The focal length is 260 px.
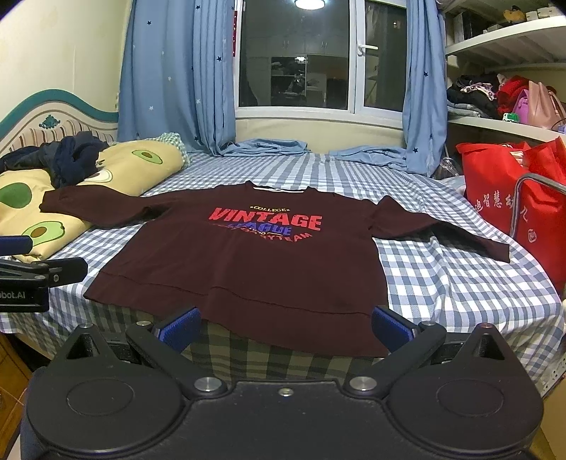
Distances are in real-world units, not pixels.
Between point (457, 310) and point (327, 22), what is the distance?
76.42 inches

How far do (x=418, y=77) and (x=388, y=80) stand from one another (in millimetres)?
327

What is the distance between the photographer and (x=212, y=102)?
1402mm

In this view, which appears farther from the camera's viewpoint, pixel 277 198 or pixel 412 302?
pixel 277 198

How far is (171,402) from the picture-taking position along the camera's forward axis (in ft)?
0.151

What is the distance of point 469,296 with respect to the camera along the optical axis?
0.382 m

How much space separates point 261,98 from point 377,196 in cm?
126.4

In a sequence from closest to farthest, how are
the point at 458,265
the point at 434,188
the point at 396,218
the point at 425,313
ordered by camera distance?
the point at 425,313, the point at 458,265, the point at 396,218, the point at 434,188

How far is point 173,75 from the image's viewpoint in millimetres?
1378

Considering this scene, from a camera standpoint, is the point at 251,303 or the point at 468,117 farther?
the point at 468,117

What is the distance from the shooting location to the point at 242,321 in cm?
34.6

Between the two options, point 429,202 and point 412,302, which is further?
point 429,202

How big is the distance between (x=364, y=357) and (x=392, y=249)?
28.5 cm

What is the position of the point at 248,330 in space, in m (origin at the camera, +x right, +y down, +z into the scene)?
(-0.052, 0.115, 0.338)

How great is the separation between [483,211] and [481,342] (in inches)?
33.90

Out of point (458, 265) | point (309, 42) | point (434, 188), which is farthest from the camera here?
point (309, 42)

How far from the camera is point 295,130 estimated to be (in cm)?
163.3

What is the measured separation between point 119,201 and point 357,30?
1788mm

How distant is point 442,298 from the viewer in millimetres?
361

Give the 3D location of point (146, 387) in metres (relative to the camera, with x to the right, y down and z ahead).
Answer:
(-0.033, 0.034, 0.049)

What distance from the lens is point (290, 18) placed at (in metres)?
1.360

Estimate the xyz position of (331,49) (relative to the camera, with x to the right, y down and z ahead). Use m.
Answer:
(0.309, -1.358, 1.452)

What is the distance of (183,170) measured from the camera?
121.8 cm
